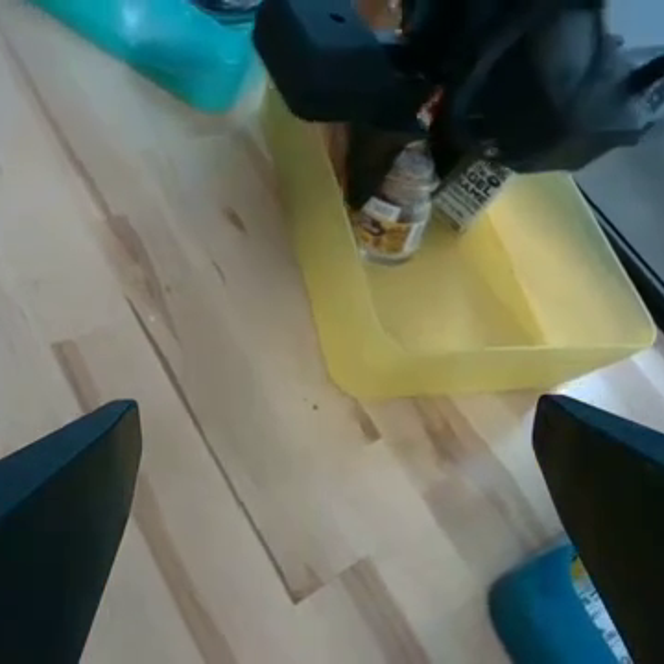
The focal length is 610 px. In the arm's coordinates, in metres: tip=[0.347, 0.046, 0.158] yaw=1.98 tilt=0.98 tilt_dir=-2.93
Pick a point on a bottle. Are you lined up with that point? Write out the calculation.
Bottle: pixel (391, 220)
Where the gripper would land if lowered vertically: (206, 600)
Gap right in the image ≈ 0.079 m
Gap up in the image ≈ 0.190 m
Image right, in the arm's axes = (cos(yaw), sin(yaw)) = (cos(1.98), sin(1.98)) = (-0.398, 0.917)
Image up, in the arm's axes = (-sin(yaw), cos(yaw)) = (-0.917, -0.398)
Move = gap right · image right + gap up · image up = 0.079 · (-0.398, 0.917) + 0.190 · (-0.917, -0.398) = (-0.206, -0.003) m
Goal = tip + move = (0.347, 0.046) + (-0.206, -0.003) = (0.141, 0.043) m
Length of the move = √((-0.206)² + (-0.003)²) = 0.206 m
Lined up (within 0.02 m)? 0.206 ≥ 0.02, so no
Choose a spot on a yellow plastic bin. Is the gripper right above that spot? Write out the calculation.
Yellow plastic bin: pixel (509, 310)
Where the gripper would land if lowered vertically: (206, 600)
Gap right in the image ≈ 0.191 m
Gap up in the image ≈ 0.192 m
Image right, in the arm's axes = (cos(yaw), sin(yaw)) = (cos(1.98), sin(1.98)) = (-0.398, 0.917)
Image up, in the arm's axes = (-sin(yaw), cos(yaw)) = (-0.917, -0.398)
Move = gap right · image right + gap up · image up = 0.191 · (-0.398, 0.917) + 0.192 · (-0.917, -0.398) = (-0.252, 0.099) m
Goal = tip + move = (0.347, 0.046) + (-0.252, 0.099) = (0.095, 0.145) m
Length of the move = √((-0.252)² + 0.099²) = 0.271 m
Lined up (within 0.02 m)? 0.271 ≥ 0.02, so no
